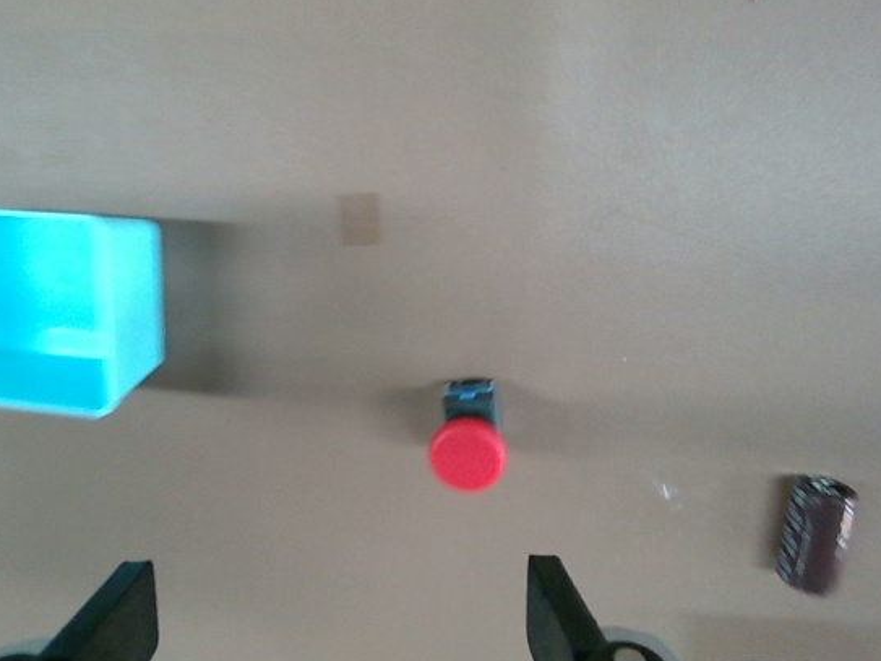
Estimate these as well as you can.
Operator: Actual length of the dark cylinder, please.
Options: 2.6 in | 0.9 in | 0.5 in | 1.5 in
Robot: 2.6 in
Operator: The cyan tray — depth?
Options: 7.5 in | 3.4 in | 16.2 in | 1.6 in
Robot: 16.2 in
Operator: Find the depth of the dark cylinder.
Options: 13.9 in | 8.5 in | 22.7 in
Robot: 13.9 in
